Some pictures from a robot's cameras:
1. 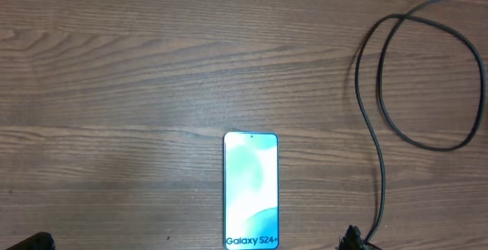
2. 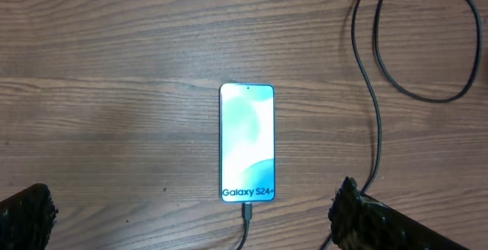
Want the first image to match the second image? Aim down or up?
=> down
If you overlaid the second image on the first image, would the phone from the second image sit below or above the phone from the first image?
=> above
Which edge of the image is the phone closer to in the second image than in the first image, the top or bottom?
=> top
